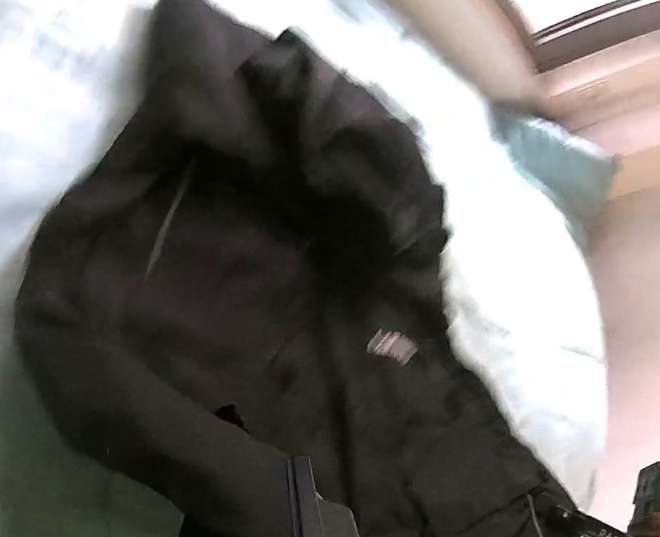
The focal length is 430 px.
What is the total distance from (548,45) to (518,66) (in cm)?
20.2

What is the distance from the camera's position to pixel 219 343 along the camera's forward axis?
0.274 m

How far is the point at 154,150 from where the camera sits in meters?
0.283

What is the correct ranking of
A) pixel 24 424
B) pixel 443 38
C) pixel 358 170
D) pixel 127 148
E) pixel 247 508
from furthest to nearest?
pixel 443 38 > pixel 358 170 > pixel 127 148 > pixel 24 424 > pixel 247 508

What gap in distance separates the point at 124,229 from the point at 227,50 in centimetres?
24.6

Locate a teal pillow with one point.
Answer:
[554,152]

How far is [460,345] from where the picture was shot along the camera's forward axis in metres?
0.650

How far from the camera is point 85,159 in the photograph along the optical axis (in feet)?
0.886

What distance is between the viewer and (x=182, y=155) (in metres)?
0.306

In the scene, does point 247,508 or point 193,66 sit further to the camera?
point 193,66

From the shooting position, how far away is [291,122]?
1.239ft

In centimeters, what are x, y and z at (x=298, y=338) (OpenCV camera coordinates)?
(-2.5, 5.5, 33.8)

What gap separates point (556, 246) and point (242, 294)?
0.921 metres

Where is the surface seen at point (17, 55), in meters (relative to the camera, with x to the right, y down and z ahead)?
(-0.246, -0.194, 0.256)

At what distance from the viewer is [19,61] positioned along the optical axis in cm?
25.7

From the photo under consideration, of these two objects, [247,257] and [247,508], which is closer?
[247,508]

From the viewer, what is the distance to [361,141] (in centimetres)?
41.6

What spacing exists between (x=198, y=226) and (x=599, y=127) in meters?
1.270
